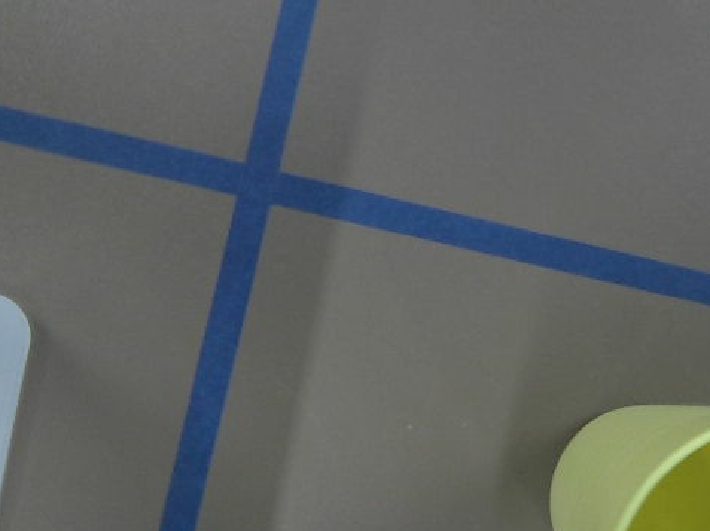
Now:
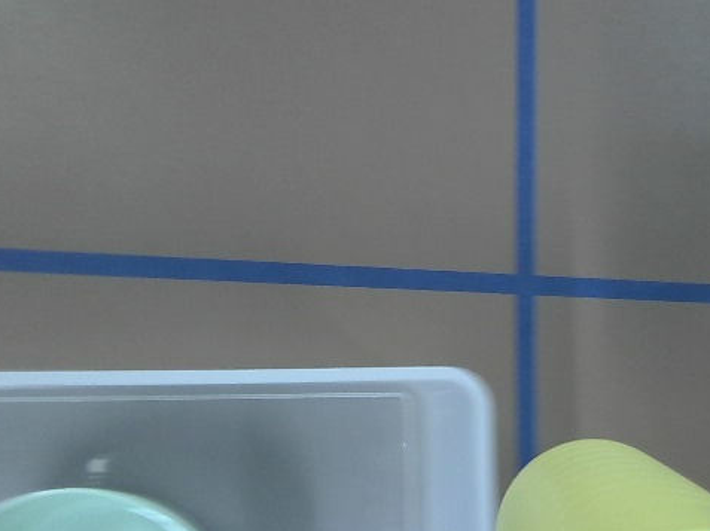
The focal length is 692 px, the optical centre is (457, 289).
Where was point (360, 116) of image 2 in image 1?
out of view
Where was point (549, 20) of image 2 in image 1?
out of view
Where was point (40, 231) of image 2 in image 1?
out of view
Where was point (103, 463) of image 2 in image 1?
out of view
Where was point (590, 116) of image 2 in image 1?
out of view
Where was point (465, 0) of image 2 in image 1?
out of view
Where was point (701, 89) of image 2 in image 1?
out of view
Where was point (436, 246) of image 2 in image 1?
[5, 61]
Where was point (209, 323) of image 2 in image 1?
out of view
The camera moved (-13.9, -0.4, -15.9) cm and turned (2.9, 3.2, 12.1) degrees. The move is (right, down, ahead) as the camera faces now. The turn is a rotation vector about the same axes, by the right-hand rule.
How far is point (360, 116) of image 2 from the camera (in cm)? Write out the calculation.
In image 1: out of view, so can't triangulate
Estimated depth ≈ 35.0 cm
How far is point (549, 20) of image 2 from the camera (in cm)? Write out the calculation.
In image 1: out of view, so can't triangulate
Estimated depth ≈ 36.9 cm
